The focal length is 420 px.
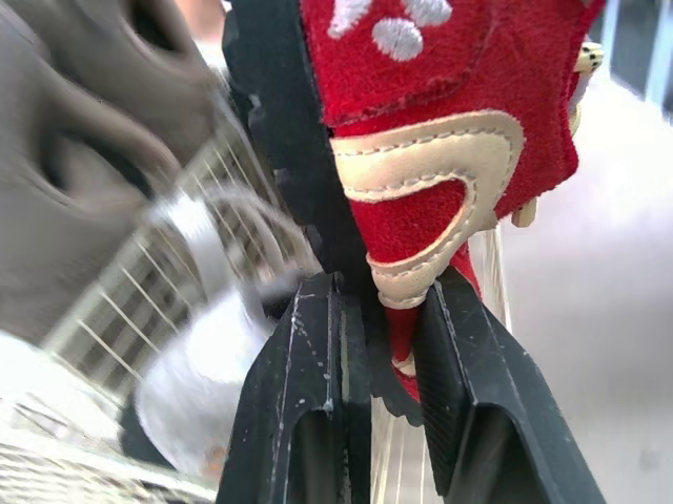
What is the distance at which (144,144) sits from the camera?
0.16m

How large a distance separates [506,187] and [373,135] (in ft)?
0.09

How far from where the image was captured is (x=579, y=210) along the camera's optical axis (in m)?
0.36

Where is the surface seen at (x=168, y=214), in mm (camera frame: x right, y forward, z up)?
(-66, 159, 14)

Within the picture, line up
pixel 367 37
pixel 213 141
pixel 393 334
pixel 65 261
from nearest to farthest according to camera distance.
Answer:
pixel 367 37
pixel 393 334
pixel 65 261
pixel 213 141

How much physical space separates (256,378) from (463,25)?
5.7 cm

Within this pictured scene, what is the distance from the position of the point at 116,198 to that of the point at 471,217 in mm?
123

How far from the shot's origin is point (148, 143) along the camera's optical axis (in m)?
0.16

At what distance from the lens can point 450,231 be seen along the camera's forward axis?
64mm

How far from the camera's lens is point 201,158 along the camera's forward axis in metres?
0.19

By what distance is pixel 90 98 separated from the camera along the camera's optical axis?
149mm

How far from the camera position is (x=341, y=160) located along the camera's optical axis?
5.9 centimetres

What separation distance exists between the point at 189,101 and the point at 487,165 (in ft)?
0.51

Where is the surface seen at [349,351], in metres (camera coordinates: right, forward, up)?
(0.001, 0.067, -0.016)

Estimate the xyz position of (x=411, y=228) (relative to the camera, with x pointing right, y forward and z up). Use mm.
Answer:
(11, 63, 4)

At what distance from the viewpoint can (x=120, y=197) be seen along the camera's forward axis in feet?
0.47

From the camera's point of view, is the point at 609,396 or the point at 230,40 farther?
the point at 609,396

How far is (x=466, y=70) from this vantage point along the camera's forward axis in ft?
0.18

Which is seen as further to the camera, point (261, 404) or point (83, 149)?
point (83, 149)

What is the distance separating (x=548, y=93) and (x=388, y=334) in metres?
0.05

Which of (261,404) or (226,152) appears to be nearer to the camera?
(261,404)

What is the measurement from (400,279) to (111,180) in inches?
5.05

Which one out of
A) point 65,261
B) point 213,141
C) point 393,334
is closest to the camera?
point 393,334
